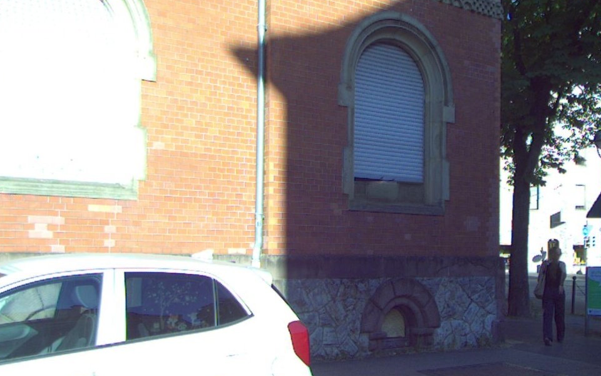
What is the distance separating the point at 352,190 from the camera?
8.99 meters

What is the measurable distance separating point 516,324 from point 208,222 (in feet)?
24.8

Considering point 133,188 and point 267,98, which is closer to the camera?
point 133,188

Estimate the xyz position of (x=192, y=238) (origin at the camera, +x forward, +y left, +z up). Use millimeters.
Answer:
(7609, 1343, -602)

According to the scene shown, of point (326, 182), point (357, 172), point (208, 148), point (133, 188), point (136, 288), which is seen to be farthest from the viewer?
point (357, 172)

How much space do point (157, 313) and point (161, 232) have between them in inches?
153

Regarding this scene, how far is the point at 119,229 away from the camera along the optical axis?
23.4 feet

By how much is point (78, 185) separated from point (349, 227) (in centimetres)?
364

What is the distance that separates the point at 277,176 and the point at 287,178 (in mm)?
177

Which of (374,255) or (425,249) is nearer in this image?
(374,255)

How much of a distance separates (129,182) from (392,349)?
431cm

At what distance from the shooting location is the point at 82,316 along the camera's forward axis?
3365mm

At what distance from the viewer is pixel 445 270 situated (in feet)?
30.9

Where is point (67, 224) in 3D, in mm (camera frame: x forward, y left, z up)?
(6811, 2591, -393)

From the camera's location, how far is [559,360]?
826 cm

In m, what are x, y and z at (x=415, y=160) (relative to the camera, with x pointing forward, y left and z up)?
(9.70, -1.79, 0.40)

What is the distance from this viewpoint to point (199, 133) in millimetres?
7749

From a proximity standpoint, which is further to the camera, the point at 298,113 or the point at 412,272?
the point at 412,272

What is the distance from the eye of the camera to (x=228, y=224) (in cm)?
788

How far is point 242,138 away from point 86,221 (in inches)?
87.8

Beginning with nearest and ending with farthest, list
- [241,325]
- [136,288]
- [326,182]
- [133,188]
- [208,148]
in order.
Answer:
[136,288] → [241,325] → [133,188] → [208,148] → [326,182]

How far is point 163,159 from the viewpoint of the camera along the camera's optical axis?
7.47 meters

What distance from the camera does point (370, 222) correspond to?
8.82 metres
